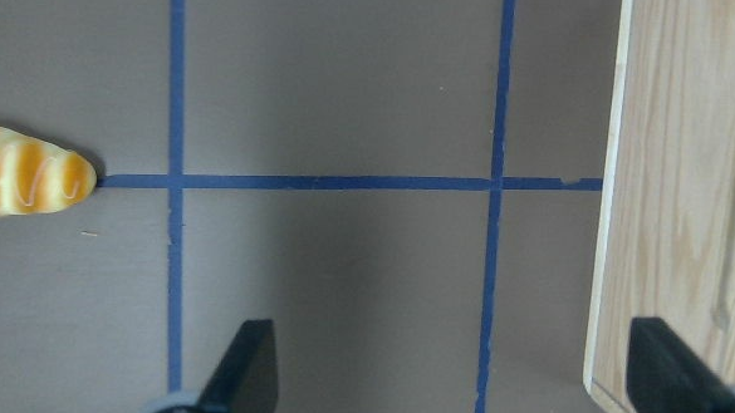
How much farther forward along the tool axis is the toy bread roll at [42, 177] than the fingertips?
18.6cm
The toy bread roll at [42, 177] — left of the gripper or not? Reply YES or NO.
YES
